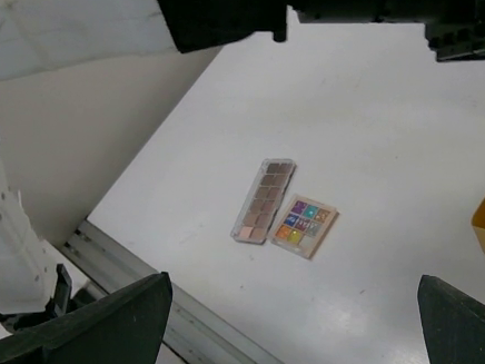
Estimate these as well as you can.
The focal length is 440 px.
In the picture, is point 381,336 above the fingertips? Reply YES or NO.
NO.
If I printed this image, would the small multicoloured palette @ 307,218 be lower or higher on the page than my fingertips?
Higher.
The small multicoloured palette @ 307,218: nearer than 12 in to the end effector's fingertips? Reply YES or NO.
NO.
